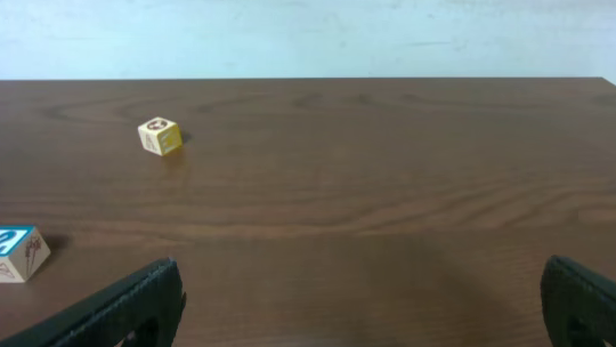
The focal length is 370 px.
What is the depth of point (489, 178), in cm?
41.1
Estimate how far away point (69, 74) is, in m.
0.597
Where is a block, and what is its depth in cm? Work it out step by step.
Position in the image: (21, 248)
Endpoints: (22, 226), (22, 282)
Apparent size = 282 - 226 = 56 px
Actual size ≈ 4.2 cm
Distance = focal length × actual size / apparent size = 370 × 4.2 / 56 = 27.8 cm
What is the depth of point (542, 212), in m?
0.369
